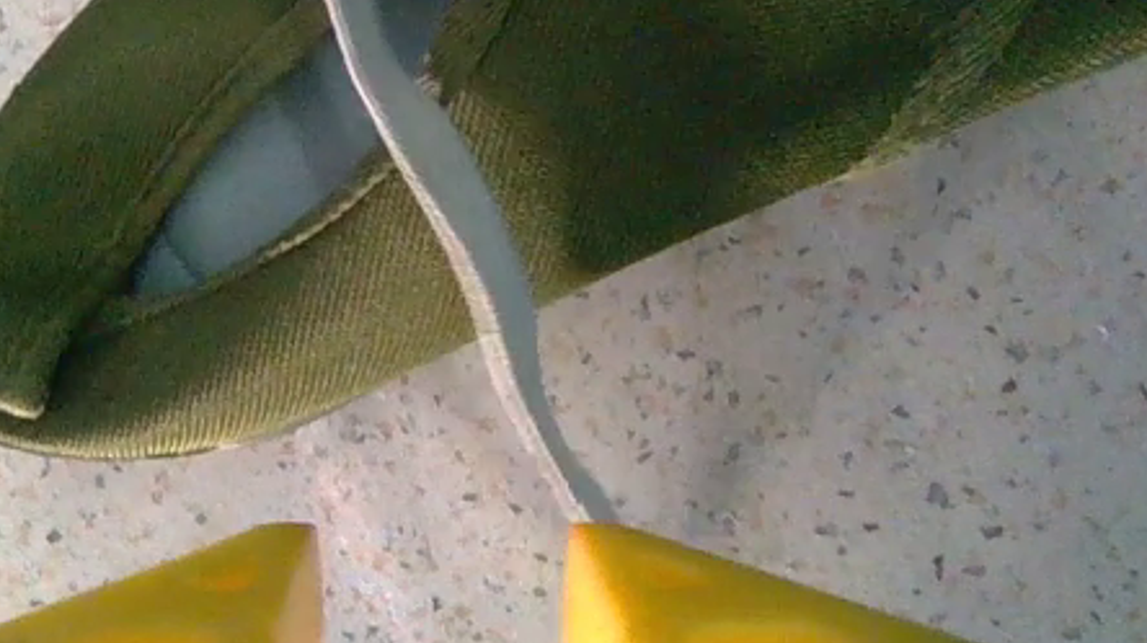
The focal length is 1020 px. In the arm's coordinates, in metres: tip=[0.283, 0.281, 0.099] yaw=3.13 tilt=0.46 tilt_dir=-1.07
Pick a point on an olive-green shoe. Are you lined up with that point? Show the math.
Olive-green shoe: at (179, 254)
Where the gripper would land: (557, 363)
Offset right in the image ≈ -0.050 m
Offset up in the image ≈ 0.023 m
Image right, in the arm's axes = (cos(yaw), sin(yaw)) = (cos(3.13), sin(3.13)) = (-1.000, 0.012)
Image up, in the arm's axes = (-sin(yaw), cos(yaw)) = (-0.012, -1.000)
Move = offset right × image right + offset up × image up = -0.050 × (-1.000, 0.012) + 0.023 × (-0.012, -1.000) = (0.050, -0.024) m
Goal = tip + move = (0.283, 0.281) + (0.050, -0.024) = (0.333, 0.257) m
Distance to move = √(0.050² + (-0.024)²) = 0.055 m
Lined up (within 0.02 m)? 0.055 ≥ 0.02, so no
